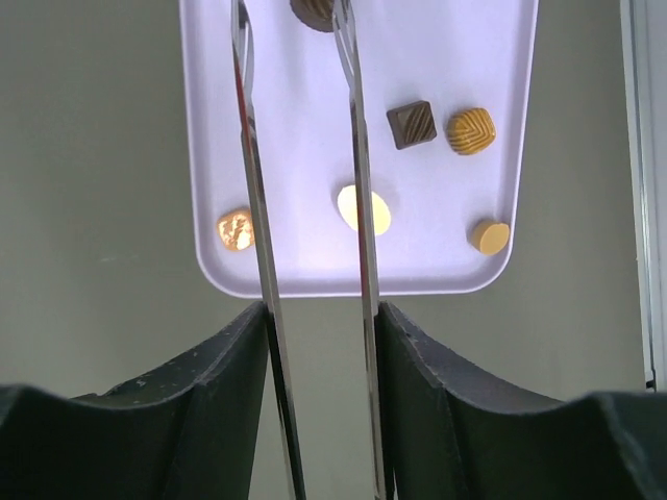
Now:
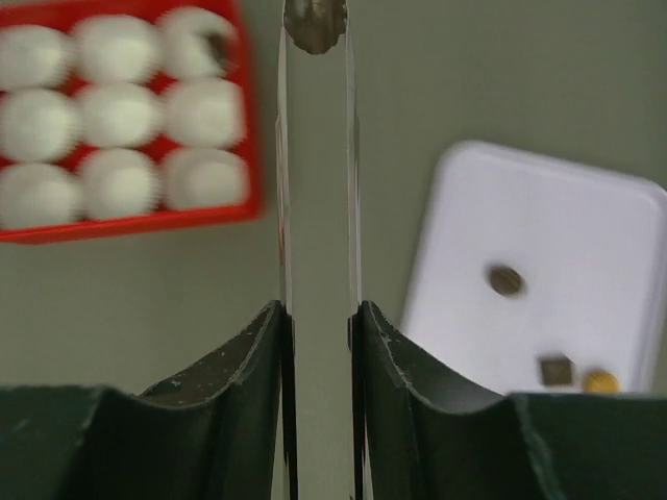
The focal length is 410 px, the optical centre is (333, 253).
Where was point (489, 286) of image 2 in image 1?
[298, 22]
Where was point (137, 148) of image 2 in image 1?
out of view
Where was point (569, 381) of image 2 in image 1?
[429, 131]
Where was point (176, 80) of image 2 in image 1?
out of view
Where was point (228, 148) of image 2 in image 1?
out of view
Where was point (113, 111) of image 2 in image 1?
out of view
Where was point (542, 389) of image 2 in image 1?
[399, 152]
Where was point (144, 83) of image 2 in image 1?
out of view
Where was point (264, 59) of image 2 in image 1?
out of view
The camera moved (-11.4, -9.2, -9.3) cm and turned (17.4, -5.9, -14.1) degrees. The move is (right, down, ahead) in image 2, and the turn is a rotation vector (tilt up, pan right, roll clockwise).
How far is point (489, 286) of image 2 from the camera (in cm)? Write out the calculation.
Same point in image 1: (298, 22)
Lens distortion: small
Corrected for the turn = (298, 22) rotated by (-17.4, 5.9, 14.1) degrees = (379, 168)
Disparity in y = 168 - 286 = -118 px
Pixels from centre = 168 - 253 = -85 px
Depth = (focal length × move down - pixels from centre × move ahead) / disparity = (410 × (-9.2) - (-85) × (-9.3)) / (-118) = (-3772 - 790.5) / (-118) = -4562.5 / (-118) = 38.7 cm
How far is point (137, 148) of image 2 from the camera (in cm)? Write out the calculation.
Same point in image 1: out of view, so can't triangulate
Estimated depth ≈ 38.6 cm
